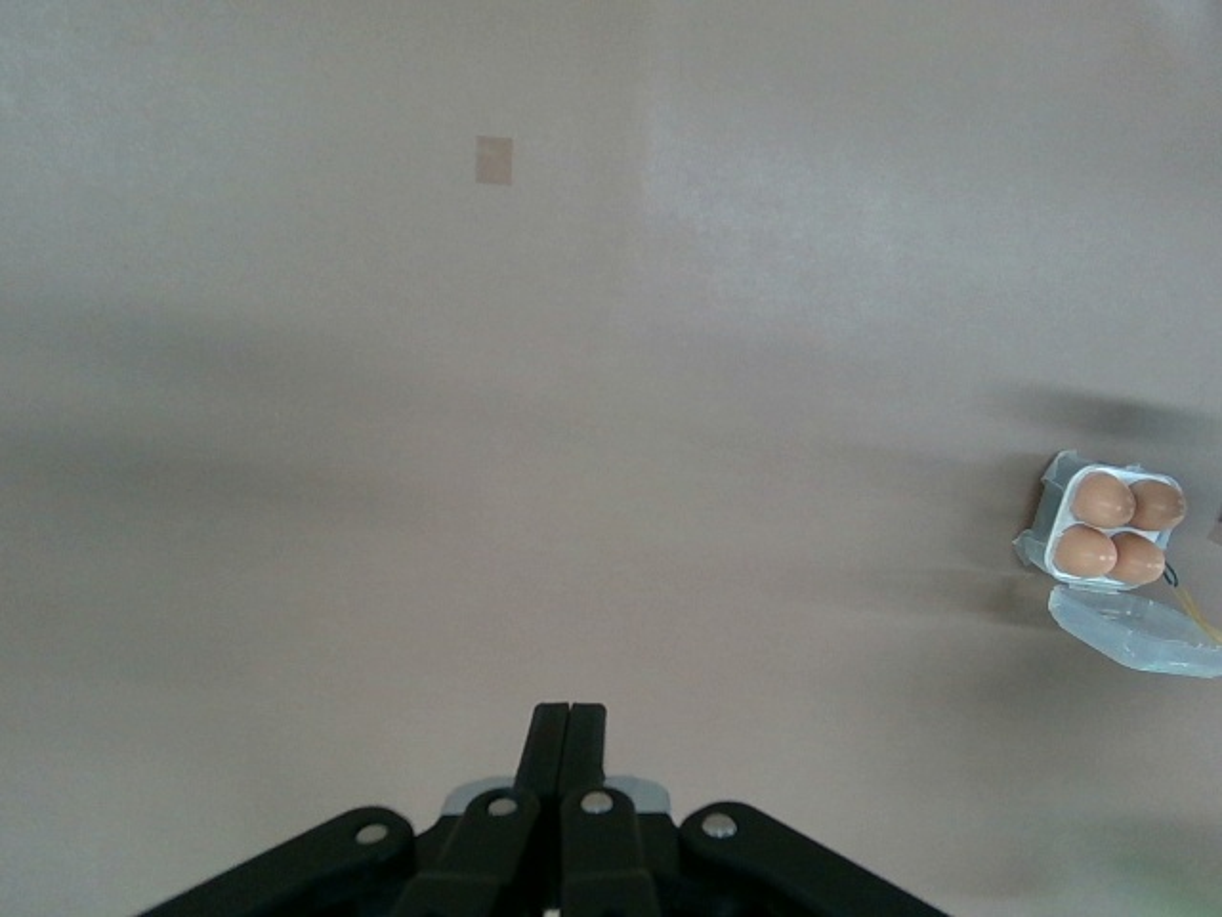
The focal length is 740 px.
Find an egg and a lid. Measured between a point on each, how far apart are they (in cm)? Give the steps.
Egg: pixel (1104, 505), depth ~ 57.2 cm
Lid: pixel (1148, 635), depth ~ 52.2 cm
Gap across the image ~ 9.0 cm
Depth gap = 57.2 - 52.2 = 5.0 cm
Distance = sqrt(gap across the image**2 + depth gap**2) = sqrt(9.0**2 + 5.0**2) = 10.3 cm
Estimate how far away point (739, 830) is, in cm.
10.7
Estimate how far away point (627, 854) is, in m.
0.102
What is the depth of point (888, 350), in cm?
56.7
